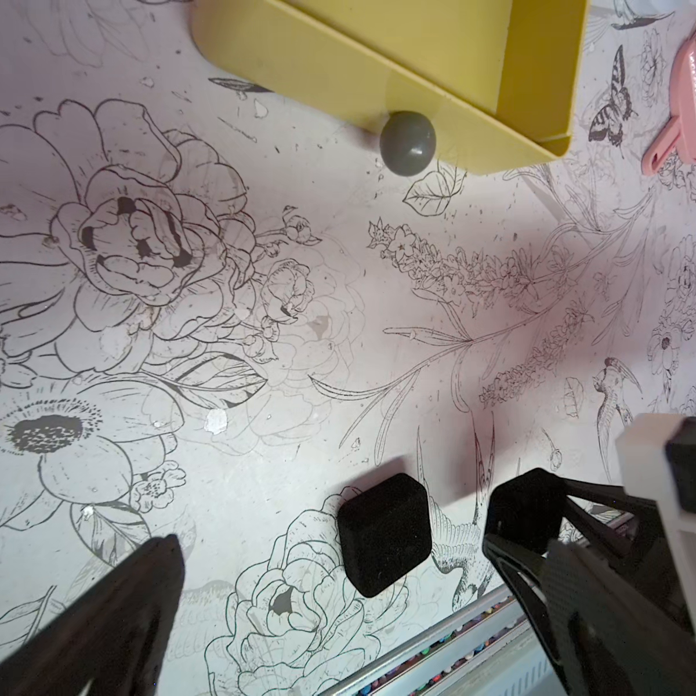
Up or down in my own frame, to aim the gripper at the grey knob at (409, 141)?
Up.
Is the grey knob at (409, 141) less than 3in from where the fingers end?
Nope.
